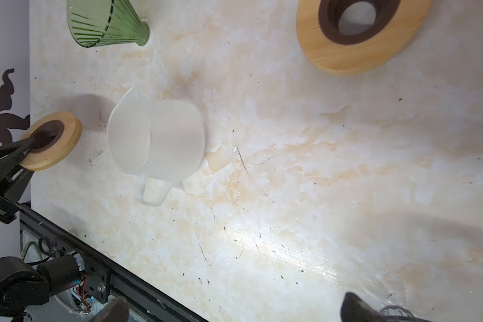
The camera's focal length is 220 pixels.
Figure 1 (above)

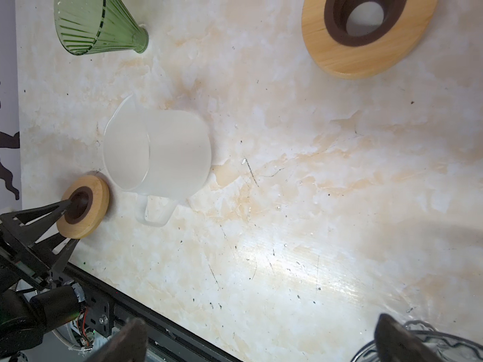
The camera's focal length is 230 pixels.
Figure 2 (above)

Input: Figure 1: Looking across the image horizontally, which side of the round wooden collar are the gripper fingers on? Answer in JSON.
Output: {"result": "right"}
